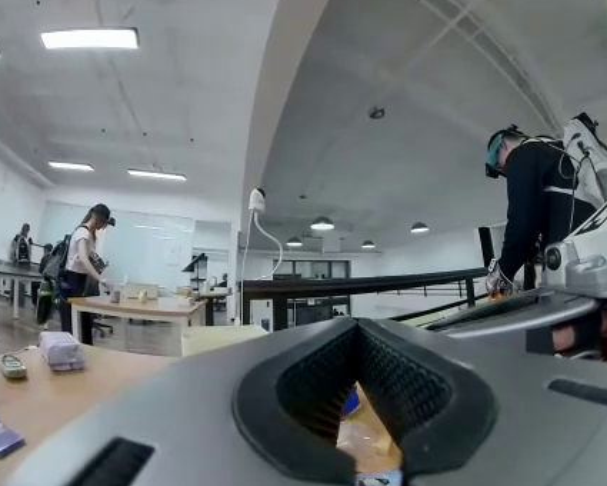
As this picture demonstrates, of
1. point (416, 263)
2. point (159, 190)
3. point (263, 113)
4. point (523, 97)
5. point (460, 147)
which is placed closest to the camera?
point (263, 113)

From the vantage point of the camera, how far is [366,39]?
5.605 feet

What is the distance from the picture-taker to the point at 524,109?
1.92 meters

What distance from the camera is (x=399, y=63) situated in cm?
192.8

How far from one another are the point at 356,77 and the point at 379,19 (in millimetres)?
847

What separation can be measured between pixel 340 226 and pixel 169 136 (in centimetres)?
491.3

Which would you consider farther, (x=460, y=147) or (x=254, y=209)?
(x=460, y=147)

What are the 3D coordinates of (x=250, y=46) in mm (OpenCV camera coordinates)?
(-785, -2339, 2043)

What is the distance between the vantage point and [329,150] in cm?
388.9

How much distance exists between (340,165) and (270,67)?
138.20 inches

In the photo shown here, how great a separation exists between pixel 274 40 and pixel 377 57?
1.91m

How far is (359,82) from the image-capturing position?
7.614 ft

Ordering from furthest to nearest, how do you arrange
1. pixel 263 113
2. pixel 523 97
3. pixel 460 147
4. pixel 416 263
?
pixel 416 263 > pixel 460 147 > pixel 523 97 > pixel 263 113

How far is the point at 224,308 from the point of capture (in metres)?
5.33

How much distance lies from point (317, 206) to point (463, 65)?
5090 millimetres

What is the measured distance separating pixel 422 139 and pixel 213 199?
496.5 cm

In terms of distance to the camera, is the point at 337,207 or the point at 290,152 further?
the point at 337,207

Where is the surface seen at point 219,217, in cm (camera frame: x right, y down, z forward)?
(-210.2, -58.5, 536.1)

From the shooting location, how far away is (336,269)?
630.8cm

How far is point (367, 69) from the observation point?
2.11 metres

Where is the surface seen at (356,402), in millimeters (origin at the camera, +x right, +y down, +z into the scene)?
(77, 279, 328)

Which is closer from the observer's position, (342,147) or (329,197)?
(342,147)

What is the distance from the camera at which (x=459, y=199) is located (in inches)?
199.11
